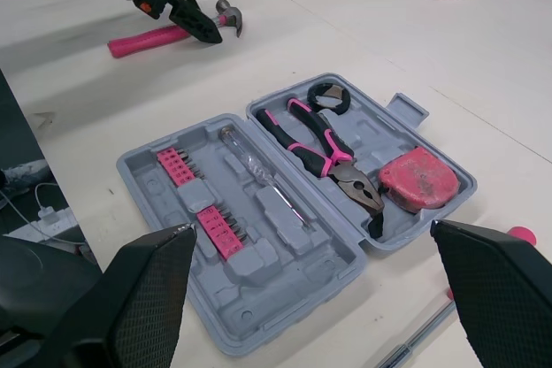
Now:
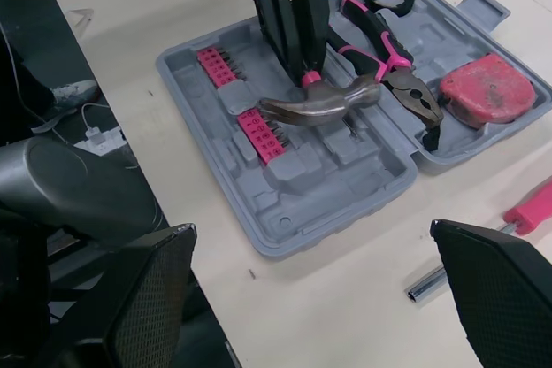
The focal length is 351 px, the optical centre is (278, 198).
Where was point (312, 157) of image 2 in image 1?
[269, 250]
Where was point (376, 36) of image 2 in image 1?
[320, 134]
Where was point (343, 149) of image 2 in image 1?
[297, 240]
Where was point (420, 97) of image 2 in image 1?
[363, 188]
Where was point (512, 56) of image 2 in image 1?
[435, 148]
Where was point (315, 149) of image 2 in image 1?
[271, 242]
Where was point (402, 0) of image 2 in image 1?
[340, 100]
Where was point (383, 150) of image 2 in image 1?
[334, 239]
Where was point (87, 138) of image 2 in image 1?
[39, 218]
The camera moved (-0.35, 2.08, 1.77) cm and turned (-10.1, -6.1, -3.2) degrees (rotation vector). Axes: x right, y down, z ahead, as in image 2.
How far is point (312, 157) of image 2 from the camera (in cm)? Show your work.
In image 1: (269, 250)
Lens distortion: small
With the camera's turn undone = (269, 250) rotated by (10.1, 6.1, 3.2) degrees = (305, 188)
Parallax in y = 188 − 157 = 31 px
Pixels from centre = 188 − 198 = -10 px
Depth = (focal length × move down − pixels from centre × move ahead) ÷ parallax = (351 × 2.08 − (-10) × 1.77) ÷ 31 = (730.08 − (-17.7)) ÷ 31 = 747.78 ÷ 31 = 24.1 cm
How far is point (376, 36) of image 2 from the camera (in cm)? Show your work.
In image 1: (320, 134)
Lens distortion: small
With the camera's turn undone = (320, 134) rotated by (10.1, 6.1, 3.2) degrees = (367, 69)
Parallax in y = 69 − 36 = 33 px
Pixels from centre = 69 − 198 = -129 px
Depth = (focal length × move down − pixels from centre × move ahead) ÷ parallax = (351 × 2.08 − (-129) × 1.77) ÷ 33 = (730.08 − (-228.33)) ÷ 33 = 958.41 ÷ 33 = 29.0 cm
